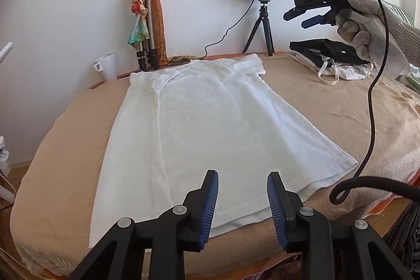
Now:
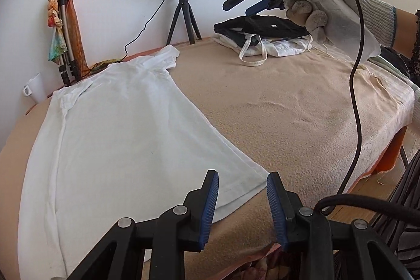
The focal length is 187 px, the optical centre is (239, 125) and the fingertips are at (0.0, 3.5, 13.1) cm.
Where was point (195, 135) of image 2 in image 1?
[302, 129]
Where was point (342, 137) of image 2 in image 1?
[396, 146]
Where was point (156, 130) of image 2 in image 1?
[270, 123]
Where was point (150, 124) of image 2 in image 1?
[262, 115]
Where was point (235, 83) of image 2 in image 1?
[319, 96]
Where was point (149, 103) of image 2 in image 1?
[254, 99]
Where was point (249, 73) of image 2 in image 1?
[327, 90]
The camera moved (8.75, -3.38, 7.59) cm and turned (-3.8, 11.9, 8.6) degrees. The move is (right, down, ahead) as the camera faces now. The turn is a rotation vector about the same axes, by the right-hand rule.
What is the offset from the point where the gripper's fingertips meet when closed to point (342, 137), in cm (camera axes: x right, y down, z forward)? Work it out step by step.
Match in image 1: (396, 146)
Lens distortion: too large to triangulate
Depth by eye ≈ 21.6 cm
Right of the camera ≈ 13.4 cm
Down from the camera ≈ 1.5 cm
From the fingertips = (right, down, depth) − fingertips = (13.4, 1.5, 21.6) − (0.0, 3.5, 13.1) = (13.4, -2.0, 8.5) cm
Would closing now pinch that exact spot? no
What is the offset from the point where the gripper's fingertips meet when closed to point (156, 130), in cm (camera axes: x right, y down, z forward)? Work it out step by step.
Match in image 1: (270, 123)
Lens distortion: too large to triangulate
Depth by eye ≈ 21.3 cm
Right of the camera ≈ -10.3 cm
Down from the camera ≈ 0.6 cm
From the fingertips = (right, down, depth) − fingertips = (-10.3, 0.6, 21.3) − (0.0, 3.5, 13.1) = (-10.3, -2.9, 8.2) cm
Would closing now pinch that exact spot? no
